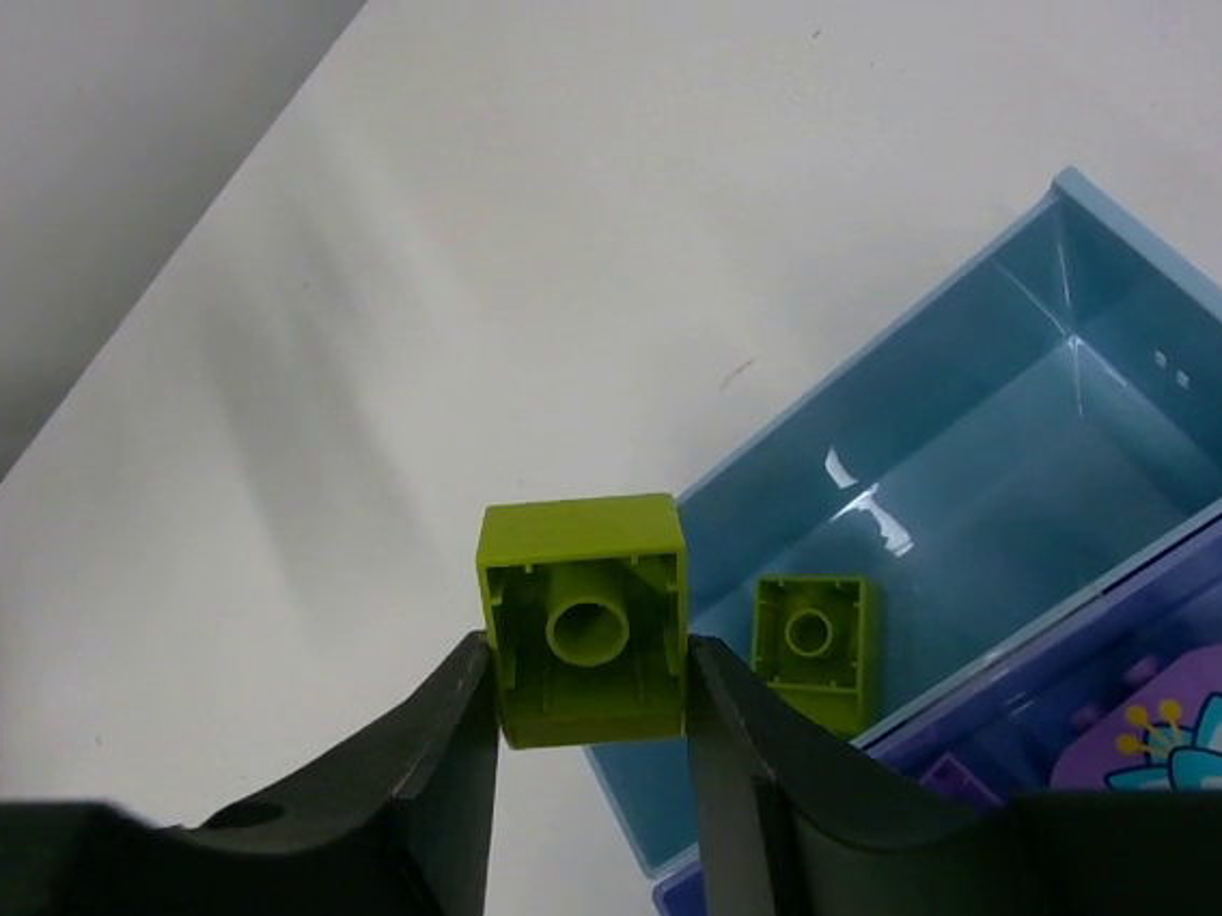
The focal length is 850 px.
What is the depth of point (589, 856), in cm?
28.3
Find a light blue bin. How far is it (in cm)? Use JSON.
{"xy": [1072, 408], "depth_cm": 23.2}
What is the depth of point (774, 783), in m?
0.08
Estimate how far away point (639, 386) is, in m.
0.31
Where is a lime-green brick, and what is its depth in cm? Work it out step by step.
Location: (582, 576)
Edge pixels: (578, 502), (594, 742)
Apparent size = √((594 - 578)² + (742 - 502)²) = 241 px
True size ≈ 4.0 cm
Depth = focal length × true size / apparent size = 850 × 4.0 / 241 = 14.1 cm
